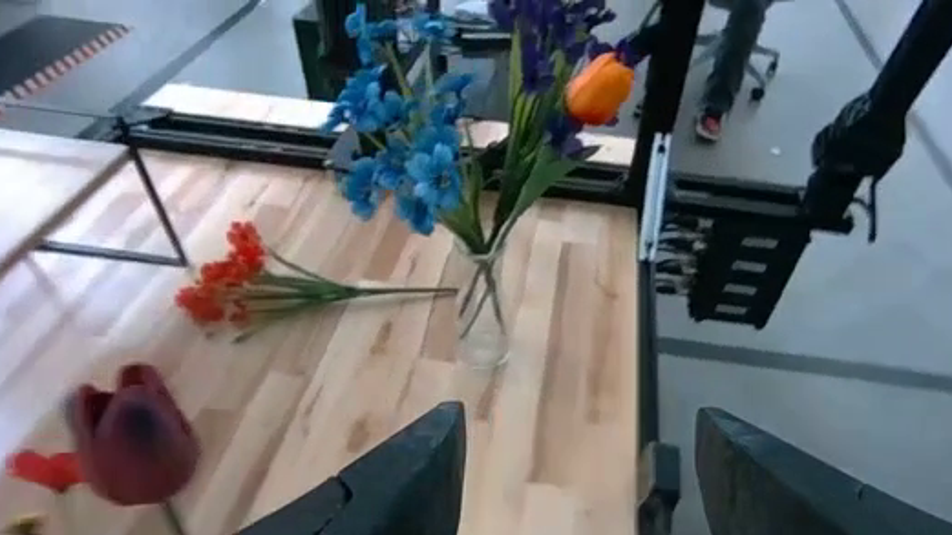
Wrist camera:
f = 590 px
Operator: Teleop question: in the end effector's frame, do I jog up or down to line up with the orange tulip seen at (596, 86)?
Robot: up
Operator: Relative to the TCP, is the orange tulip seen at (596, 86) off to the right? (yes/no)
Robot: yes
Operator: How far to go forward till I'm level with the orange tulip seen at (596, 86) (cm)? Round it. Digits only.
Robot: 31
